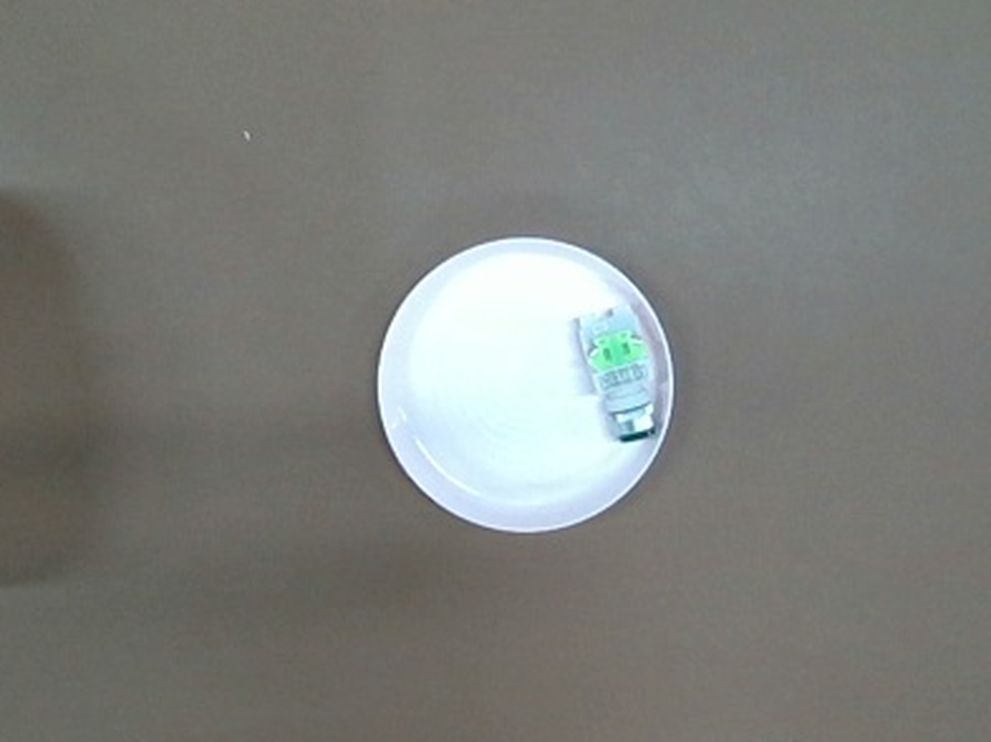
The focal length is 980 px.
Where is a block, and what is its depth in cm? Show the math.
Position in the image: (616, 367)
Edge pixels: (604, 313), (645, 437)
Span in the image = sqrt((645 - 604)^2 + (437 - 313)^2) = 131 px
Real span: about 8.1 cm
Depth = focal length * real span / span in the image = 980 * 8.1 / 131 = 60.6 cm
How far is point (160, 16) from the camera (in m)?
0.60
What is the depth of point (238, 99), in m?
0.60
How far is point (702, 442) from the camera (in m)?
0.63
